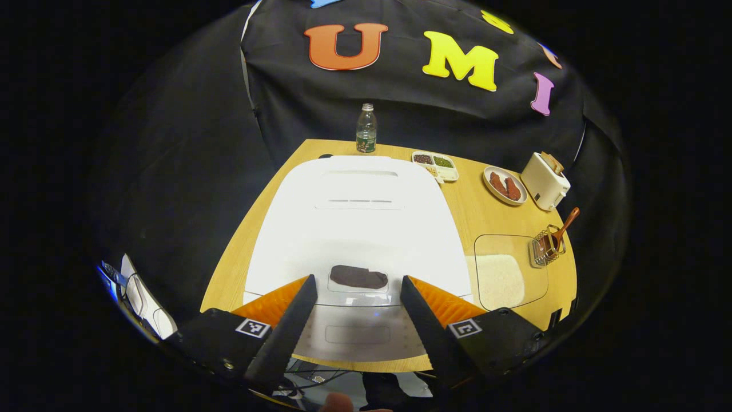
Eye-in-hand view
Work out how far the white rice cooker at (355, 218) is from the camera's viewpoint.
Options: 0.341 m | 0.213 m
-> 0.213 m
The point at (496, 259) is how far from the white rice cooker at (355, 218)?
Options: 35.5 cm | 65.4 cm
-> 35.5 cm
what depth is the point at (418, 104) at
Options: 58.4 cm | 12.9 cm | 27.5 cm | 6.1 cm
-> 58.4 cm
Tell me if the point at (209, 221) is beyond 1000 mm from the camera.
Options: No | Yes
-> No
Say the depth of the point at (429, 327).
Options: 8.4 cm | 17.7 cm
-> 8.4 cm
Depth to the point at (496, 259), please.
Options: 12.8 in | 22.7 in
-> 12.8 in
